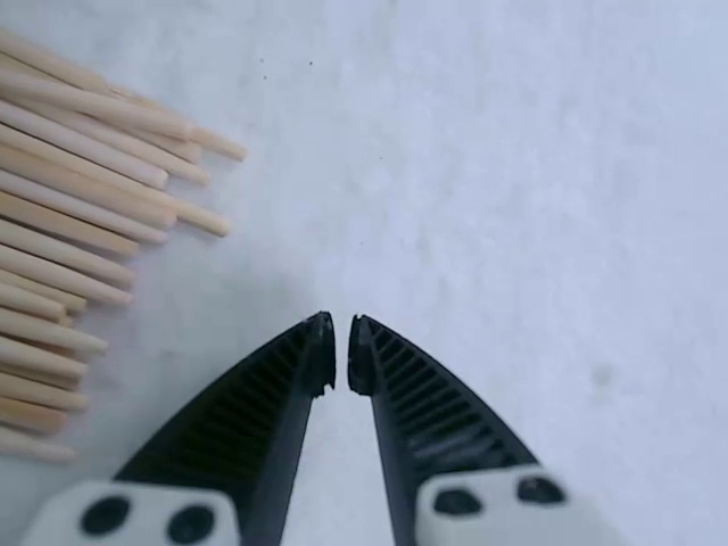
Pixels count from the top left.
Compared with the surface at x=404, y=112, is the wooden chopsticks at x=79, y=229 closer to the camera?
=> yes
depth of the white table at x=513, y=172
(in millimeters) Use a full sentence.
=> The camera is separated from the white table at x=513, y=172 by 177 millimeters.
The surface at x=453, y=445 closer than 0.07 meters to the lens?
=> no
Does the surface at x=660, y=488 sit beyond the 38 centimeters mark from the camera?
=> no
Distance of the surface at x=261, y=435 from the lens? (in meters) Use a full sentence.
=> In this image, the depth of the surface at x=261, y=435 is roughly 0.092 meters.
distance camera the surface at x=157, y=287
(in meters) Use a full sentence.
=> Measured from the camera, the surface at x=157, y=287 is 0.145 meters away.
